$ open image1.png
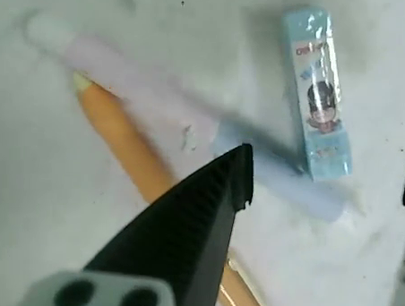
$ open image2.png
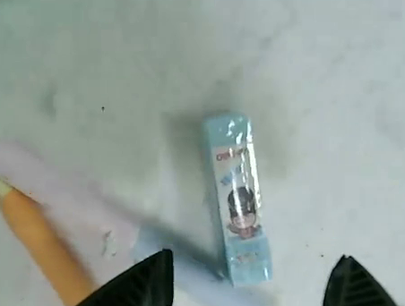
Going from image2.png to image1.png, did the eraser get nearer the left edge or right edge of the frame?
Right edge.

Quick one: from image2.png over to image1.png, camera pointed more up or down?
Down.

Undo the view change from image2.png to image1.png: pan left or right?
Right.

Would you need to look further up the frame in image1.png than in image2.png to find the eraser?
Yes.

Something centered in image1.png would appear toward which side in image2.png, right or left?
Left.

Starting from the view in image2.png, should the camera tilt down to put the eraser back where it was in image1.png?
Yes.

